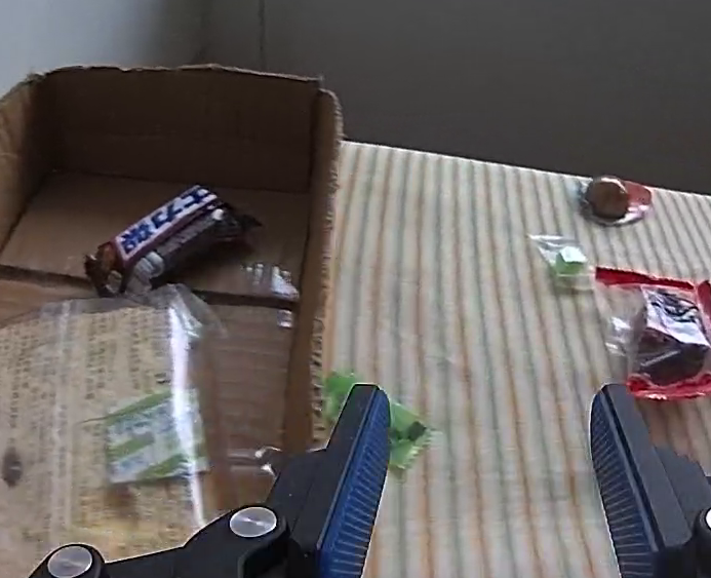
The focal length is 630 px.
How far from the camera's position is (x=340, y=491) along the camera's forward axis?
90 mm

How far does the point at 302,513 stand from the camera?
0.08 meters

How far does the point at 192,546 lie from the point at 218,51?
2.439ft

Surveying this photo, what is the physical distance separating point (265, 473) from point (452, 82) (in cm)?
62.0

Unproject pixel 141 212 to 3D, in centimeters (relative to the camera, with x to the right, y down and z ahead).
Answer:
(-11.0, -3.6, 30.6)

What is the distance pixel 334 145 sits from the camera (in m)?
0.25

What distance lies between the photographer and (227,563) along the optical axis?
2.95 inches

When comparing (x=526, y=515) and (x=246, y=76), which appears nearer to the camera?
(x=526, y=515)

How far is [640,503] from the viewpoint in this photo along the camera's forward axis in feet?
0.26

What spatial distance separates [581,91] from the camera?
28.11 inches

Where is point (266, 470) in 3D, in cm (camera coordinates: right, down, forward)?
(-3.3, 6.3, 21.4)

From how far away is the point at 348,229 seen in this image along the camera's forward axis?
1.038 feet

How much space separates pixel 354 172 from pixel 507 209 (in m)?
0.09

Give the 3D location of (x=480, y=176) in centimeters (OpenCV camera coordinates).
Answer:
(7.2, -6.6, 35.7)

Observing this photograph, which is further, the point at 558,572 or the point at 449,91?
the point at 449,91

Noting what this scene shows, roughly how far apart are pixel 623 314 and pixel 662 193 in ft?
0.41

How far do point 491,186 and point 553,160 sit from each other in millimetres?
483

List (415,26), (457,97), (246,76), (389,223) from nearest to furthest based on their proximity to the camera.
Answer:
(246,76)
(389,223)
(415,26)
(457,97)

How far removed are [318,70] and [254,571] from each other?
720mm

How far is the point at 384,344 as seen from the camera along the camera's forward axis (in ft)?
0.87

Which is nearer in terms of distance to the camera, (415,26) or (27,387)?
(27,387)

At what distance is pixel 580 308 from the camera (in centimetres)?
28.6

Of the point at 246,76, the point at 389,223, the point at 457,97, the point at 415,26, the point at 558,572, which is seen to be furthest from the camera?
the point at 457,97
